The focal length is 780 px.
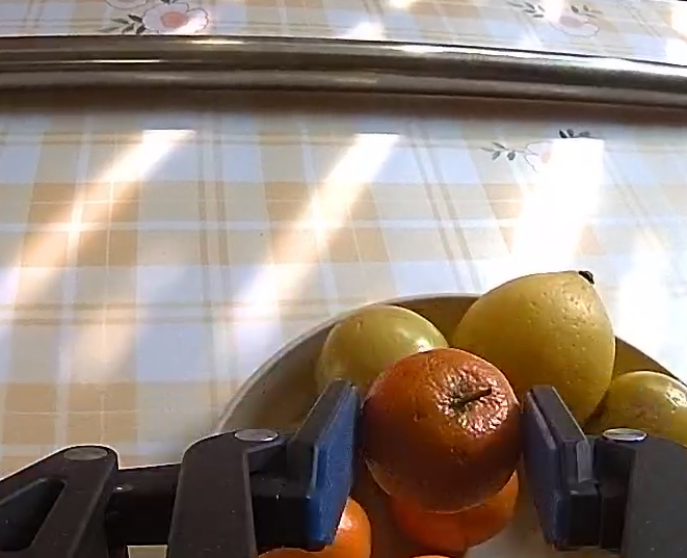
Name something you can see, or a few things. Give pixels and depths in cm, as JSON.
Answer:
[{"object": "tablecloth", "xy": [140, 221], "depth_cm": 32.1}]

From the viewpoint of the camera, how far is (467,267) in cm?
33.4

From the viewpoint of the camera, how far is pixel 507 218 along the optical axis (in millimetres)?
357

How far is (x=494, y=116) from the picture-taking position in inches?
16.06

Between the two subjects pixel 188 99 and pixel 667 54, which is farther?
pixel 667 54

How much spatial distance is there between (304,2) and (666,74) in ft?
0.742

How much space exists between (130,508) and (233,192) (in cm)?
25.2

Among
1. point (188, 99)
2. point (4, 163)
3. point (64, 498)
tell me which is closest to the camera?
point (64, 498)

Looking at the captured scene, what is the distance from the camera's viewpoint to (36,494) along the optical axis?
0.303ft

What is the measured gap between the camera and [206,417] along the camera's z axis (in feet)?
0.876

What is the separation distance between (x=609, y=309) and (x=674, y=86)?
178 mm

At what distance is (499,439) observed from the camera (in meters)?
0.138

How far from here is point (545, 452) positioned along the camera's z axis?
4.54 inches

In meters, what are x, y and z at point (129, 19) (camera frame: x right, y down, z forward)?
(-0.126, -0.146, 0.420)

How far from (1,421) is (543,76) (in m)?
0.319

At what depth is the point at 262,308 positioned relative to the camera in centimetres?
30.3

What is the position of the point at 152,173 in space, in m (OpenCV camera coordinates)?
(-0.086, -0.046, 0.341)
